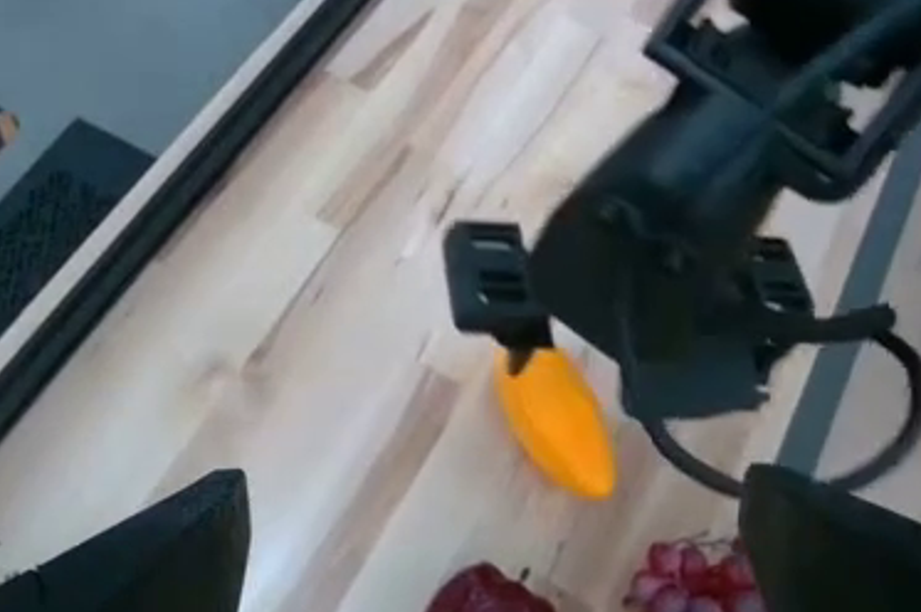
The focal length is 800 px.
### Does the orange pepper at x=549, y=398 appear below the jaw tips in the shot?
no

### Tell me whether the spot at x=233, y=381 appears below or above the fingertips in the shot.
above

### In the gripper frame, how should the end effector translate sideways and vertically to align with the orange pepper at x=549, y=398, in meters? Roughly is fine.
right: 0.06 m; down: 0.13 m

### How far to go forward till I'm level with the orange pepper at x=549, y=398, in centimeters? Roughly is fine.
35 cm

